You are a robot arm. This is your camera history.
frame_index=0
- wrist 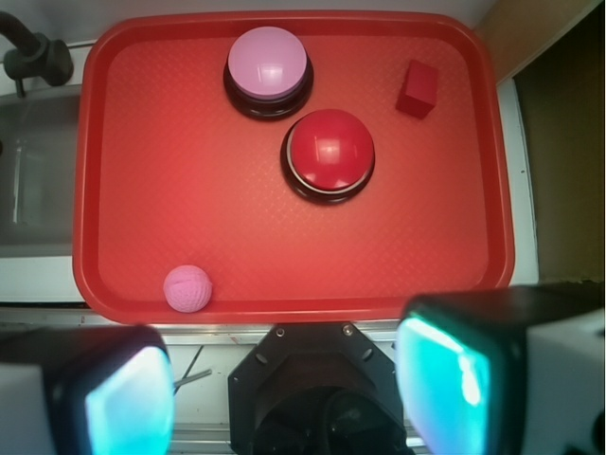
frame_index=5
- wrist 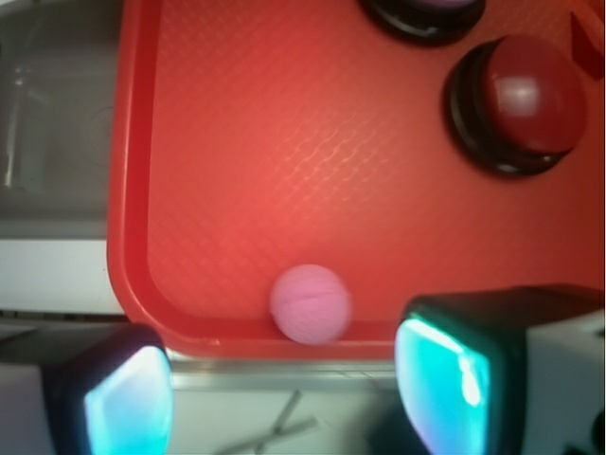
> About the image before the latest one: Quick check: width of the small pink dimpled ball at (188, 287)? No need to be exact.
~0.04 m
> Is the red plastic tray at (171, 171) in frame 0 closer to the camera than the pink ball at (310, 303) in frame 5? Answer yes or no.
No
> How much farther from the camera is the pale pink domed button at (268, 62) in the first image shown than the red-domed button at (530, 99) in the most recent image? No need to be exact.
0.12 m
